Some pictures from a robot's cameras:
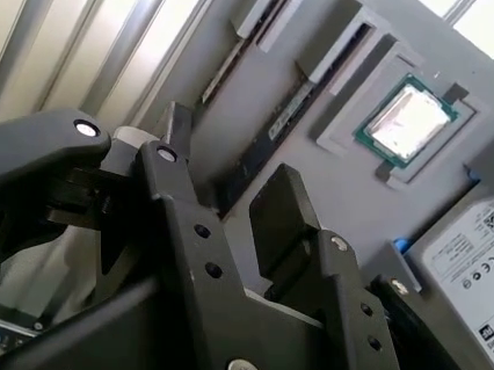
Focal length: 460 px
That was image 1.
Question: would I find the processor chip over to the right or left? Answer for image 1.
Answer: right

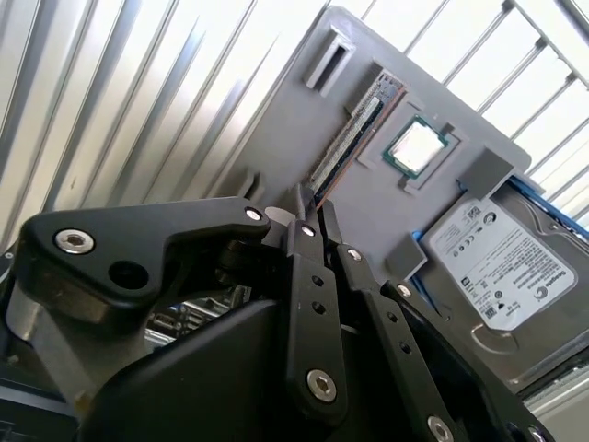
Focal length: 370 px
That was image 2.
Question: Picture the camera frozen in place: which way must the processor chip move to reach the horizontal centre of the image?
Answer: left

